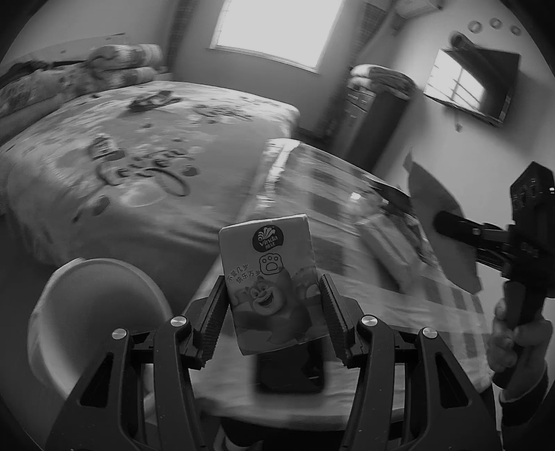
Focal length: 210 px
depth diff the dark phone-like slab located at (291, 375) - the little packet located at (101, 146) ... -326 mm
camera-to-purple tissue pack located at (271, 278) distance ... 107 mm
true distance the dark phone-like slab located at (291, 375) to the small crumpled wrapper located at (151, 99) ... 1211 mm
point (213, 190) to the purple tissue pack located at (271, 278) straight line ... 397 mm
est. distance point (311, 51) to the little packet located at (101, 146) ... 2656 mm
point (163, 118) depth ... 736 mm
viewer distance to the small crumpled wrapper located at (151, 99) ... 812 mm
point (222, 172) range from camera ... 527 mm
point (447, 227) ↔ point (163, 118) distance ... 980 mm
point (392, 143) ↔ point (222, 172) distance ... 1564 mm
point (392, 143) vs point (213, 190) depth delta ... 1012 mm
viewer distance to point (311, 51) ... 1972 mm
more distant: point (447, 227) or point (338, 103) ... point (338, 103)
